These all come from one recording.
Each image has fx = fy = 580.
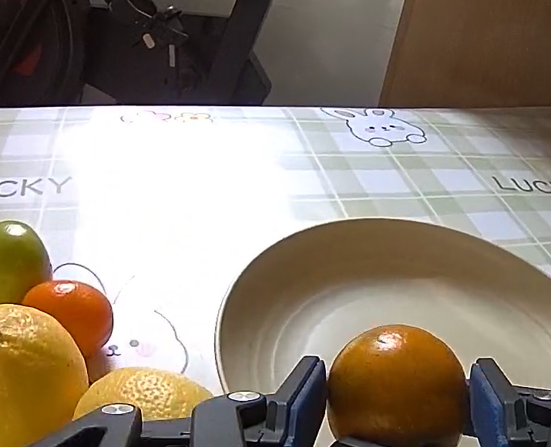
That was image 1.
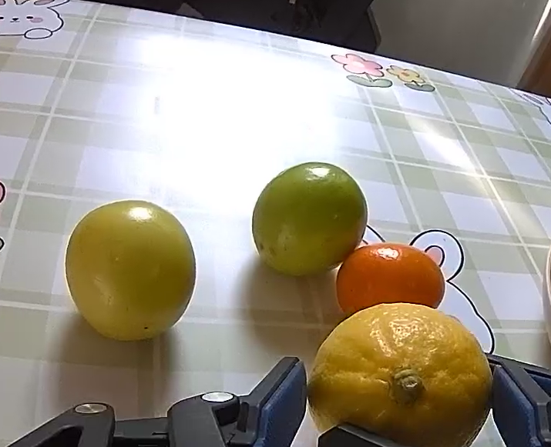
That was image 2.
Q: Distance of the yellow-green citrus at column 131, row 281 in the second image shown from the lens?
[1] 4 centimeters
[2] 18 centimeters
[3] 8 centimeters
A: 2
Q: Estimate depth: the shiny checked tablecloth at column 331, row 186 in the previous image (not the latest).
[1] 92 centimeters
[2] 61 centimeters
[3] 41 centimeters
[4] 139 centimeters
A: 3
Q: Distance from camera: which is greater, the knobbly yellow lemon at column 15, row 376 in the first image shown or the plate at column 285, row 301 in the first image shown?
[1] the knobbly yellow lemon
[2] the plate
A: 2
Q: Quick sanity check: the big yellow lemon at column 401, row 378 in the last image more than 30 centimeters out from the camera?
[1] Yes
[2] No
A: 2
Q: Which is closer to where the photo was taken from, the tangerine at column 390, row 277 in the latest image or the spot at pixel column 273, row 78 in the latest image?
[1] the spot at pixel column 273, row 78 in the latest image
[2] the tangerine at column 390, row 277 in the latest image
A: 2
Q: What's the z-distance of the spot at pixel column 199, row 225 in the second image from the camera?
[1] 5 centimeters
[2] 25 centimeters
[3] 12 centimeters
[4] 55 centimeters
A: 2
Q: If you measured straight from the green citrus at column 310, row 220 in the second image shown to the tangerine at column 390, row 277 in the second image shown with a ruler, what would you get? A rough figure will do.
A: 4 centimeters
